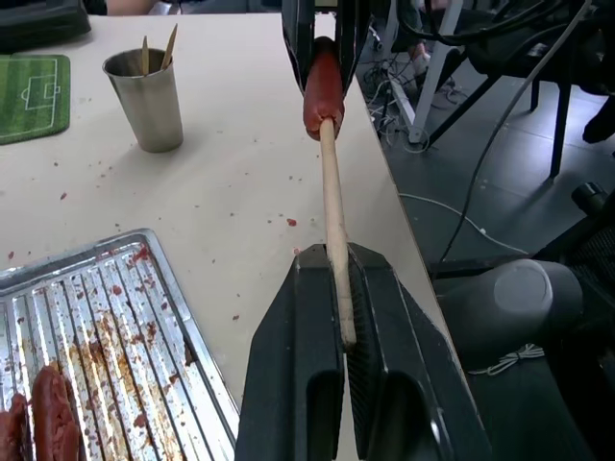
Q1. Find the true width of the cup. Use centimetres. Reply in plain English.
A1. That'd be about 5.4 cm.

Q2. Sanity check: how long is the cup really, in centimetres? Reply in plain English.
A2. Probably 10.1 cm.

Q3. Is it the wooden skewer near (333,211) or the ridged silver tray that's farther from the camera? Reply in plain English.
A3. The ridged silver tray is the more distant one.

